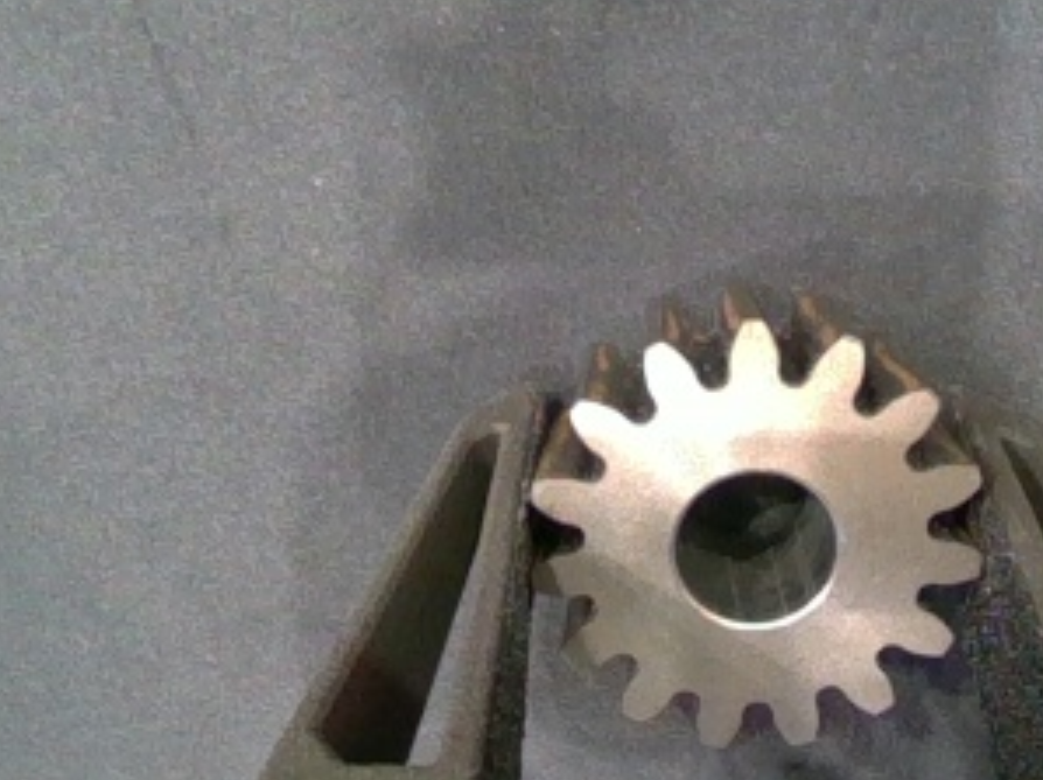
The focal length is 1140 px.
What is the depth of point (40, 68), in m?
0.119
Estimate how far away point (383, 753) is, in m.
0.086
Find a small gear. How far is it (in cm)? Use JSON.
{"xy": [778, 459], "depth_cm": 10.8}
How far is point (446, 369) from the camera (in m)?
0.127
